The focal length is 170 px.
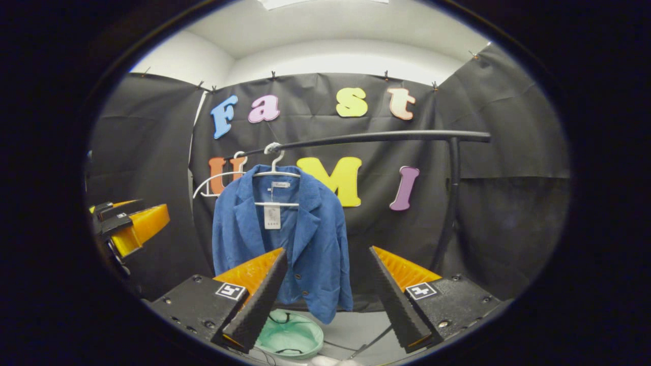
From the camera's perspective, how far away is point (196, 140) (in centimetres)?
88.0

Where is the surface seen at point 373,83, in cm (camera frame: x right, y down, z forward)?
(32.1, -81.2, 86.7)

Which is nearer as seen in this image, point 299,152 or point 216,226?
point 216,226

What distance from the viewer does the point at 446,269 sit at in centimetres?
69.4

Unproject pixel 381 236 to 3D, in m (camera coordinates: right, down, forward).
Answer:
(0.337, 0.343, 0.918)

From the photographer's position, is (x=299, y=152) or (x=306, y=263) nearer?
(x=306, y=263)

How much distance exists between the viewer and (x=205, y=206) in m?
0.93

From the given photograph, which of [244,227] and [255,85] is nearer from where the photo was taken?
[244,227]

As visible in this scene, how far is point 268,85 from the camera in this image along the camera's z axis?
0.89m

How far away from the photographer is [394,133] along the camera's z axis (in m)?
0.24

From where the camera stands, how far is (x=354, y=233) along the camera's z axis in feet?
3.00

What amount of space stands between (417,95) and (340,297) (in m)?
1.37

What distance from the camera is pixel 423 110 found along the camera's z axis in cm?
84.2

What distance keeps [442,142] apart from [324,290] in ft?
3.55

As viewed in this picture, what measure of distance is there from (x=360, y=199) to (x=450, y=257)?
748mm

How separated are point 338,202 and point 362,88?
0.92m

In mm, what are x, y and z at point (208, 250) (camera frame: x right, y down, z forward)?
(-915, 554, 910)

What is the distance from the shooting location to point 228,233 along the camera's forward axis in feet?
1.34

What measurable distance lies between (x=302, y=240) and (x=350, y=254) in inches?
25.25

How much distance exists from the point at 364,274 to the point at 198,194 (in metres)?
1.39

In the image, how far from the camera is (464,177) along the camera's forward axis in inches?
25.79
